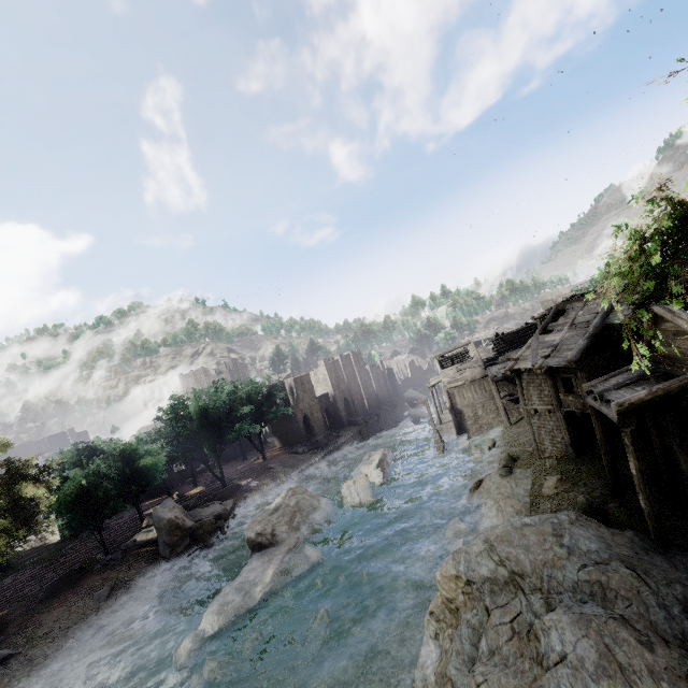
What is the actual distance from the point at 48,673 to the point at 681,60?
30.9m

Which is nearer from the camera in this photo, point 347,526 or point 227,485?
point 347,526

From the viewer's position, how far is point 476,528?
766 inches

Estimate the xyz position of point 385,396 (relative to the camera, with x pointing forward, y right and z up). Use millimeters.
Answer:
(75938, 9136, -11509)

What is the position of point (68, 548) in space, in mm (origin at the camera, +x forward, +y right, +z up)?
(32875, -26351, -19571)

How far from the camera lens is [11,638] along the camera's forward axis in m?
19.7

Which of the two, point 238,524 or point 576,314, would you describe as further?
point 238,524

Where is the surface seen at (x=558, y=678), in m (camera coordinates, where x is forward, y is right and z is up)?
(7.43, 4.63, -7.23)

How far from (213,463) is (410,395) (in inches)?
1455

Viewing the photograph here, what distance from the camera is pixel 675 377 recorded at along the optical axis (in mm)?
11719

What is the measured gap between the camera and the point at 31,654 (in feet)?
60.2

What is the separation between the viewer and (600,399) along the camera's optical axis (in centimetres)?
1360

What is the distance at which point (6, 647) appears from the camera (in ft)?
62.1

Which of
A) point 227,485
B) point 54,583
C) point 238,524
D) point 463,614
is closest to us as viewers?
point 463,614

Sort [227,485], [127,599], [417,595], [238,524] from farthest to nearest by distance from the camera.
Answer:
[227,485]
[238,524]
[127,599]
[417,595]

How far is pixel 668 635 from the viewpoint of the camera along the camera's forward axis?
7840mm

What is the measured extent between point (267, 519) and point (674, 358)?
81.3 feet

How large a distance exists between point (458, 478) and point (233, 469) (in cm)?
3259

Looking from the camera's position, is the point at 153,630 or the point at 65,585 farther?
the point at 65,585

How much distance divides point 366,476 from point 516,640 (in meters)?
23.5

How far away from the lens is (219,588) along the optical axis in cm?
2106

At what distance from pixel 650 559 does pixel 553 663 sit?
17.4 ft

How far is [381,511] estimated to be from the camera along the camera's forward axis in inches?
1077
